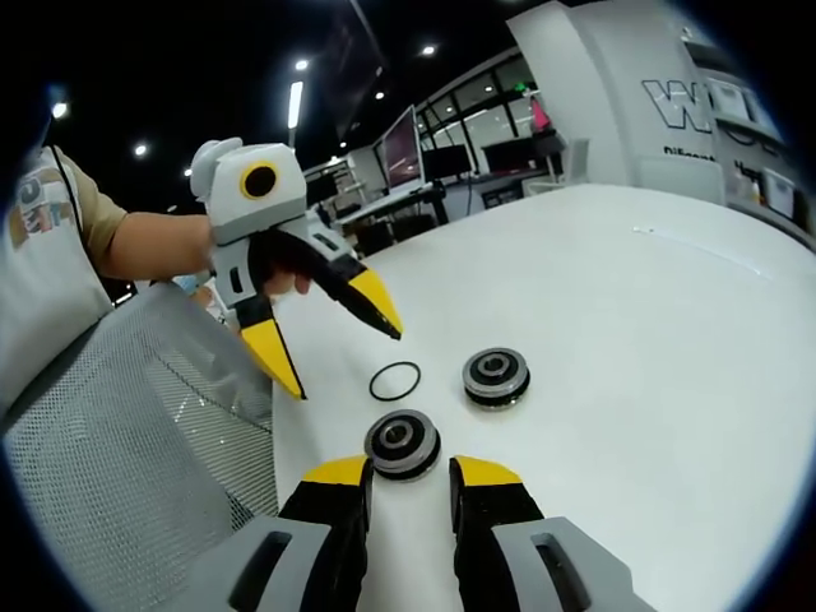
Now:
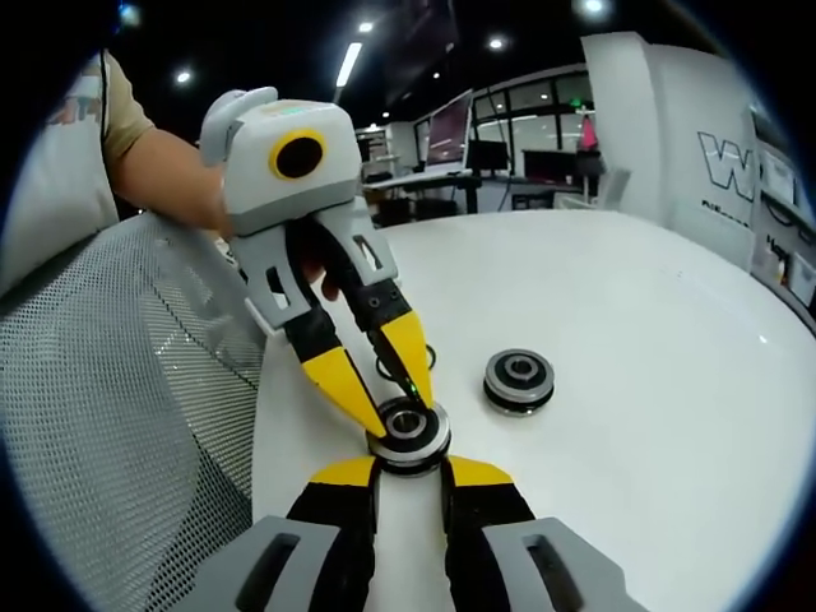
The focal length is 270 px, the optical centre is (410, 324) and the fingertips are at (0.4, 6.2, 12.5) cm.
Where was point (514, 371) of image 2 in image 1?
[487, 370]
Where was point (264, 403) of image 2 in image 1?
[280, 443]
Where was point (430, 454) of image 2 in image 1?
[420, 458]
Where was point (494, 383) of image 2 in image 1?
[470, 384]
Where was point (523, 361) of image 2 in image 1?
[495, 359]
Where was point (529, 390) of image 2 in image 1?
[505, 383]
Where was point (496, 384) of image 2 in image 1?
[473, 385]
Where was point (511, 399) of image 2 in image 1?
[490, 395]
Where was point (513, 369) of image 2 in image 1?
[486, 368]
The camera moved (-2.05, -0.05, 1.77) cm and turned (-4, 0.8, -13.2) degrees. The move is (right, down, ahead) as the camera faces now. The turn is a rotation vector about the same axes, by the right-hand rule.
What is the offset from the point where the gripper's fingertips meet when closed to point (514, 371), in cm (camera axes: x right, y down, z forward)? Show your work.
Match in image 1: (487, 370)
Lens distortion: too large to triangulate
Depth ≈ 14.8 cm
Right of the camera ≈ 6.0 cm
Down from the camera ≈ 2.8 cm
Offset = (right, down, depth) - fingertips = (6.0, 2.8, 14.8) - (0.4, 6.2, 12.5) = (5.6, -3.4, 2.3) cm
Would closing now pinch that exact spot? no
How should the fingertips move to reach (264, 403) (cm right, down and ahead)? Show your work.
Match in image 1: (280, 443)
Lens distortion: too large to triangulate
Depth ≈ 16.6 cm
Right of the camera ≈ -10.4 cm
Down from the camera ≈ 5.6 cm
Offset = (right, down, depth) - fingertips = (-10.4, 5.6, 16.6) - (0.4, 6.2, 12.5) = (-10.8, -0.6, 4.1) cm
Would closing now pinch that exact spot? no
